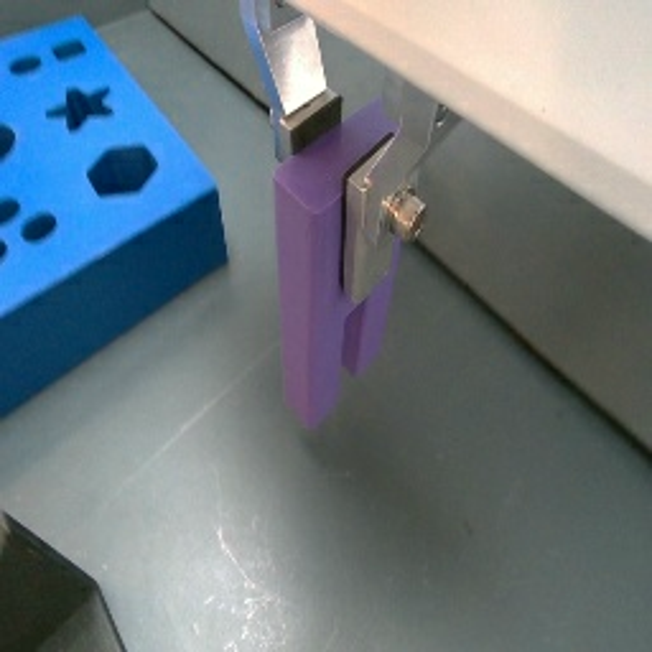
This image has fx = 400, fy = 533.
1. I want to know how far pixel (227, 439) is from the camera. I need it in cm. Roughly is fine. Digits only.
22
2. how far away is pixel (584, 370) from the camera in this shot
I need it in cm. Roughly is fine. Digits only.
24
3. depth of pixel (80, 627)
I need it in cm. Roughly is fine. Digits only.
17
